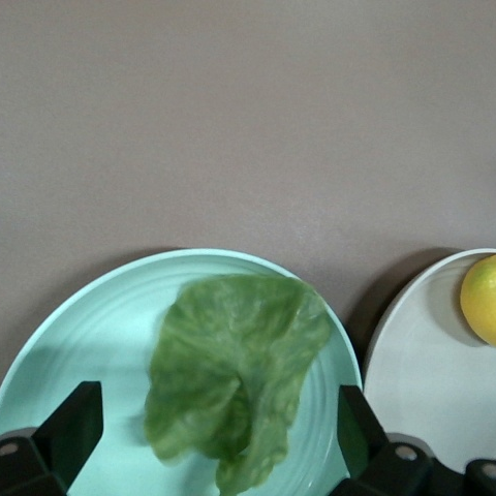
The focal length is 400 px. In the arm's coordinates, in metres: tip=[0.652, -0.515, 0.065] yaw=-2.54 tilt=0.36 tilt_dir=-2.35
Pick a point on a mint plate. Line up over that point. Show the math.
Mint plate: at (68, 342)
Where the gripper would land: (195, 371)
Gap right in the picture ≈ -0.060 m
Gap up in the picture ≈ 0.022 m
Picture right, in the arm's axes = (cos(yaw), sin(yaw)) = (cos(-2.54), sin(-2.54)) = (-0.824, -0.566)
Picture up, in the arm's axes = (-sin(yaw), cos(yaw)) = (0.566, -0.824)
Move = gap right · picture right + gap up · picture up = -0.060 · (-0.824, -0.566) + 0.022 · (0.566, -0.824) = (0.062, 0.016) m
New position = tip + move = (0.652, -0.515) + (0.062, 0.016) = (0.714, -0.499) m
Length of the move = √(0.062² + 0.016²) = 0.064 m
Lined up before the move (within 0.02 m)? 0.064 ≥ 0.02, so no
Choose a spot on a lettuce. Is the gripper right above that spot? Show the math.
Lettuce: at (235, 375)
Where the gripper would land: (195, 371)
Gap right in the picture ≈ 0.021 m
Gap up in the picture ≈ -0.003 m
Picture right, in the arm's axes = (cos(yaw), sin(yaw)) = (cos(-2.54), sin(-2.54)) = (-0.824, -0.566)
Picture up, in the arm's axes = (-sin(yaw), cos(yaw)) = (0.566, -0.824)
Move = gap right · picture right + gap up · picture up = 0.021 · (-0.824, -0.566) + (-0.003) · (0.566, -0.824) = (-0.019, -0.009) m
New position = tip + move = (0.652, -0.515) + (-0.019, -0.009) = (0.633, -0.524) m
Length of the move = √((-0.019)² + (-0.009)²) = 0.021 m
Lined up (within 0.02 m)? 0.021 ≥ 0.02, so no
